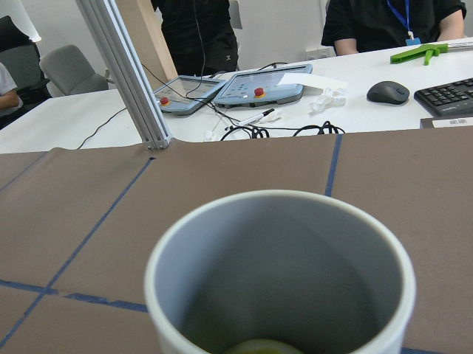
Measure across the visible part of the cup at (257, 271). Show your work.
Physical span ≈ 10.1 cm
Edges: (145, 271), (413, 271)
Span in the image = 413 − 145 = 268 px
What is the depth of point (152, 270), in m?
0.138
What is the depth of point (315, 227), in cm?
16.5
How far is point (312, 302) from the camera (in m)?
0.180
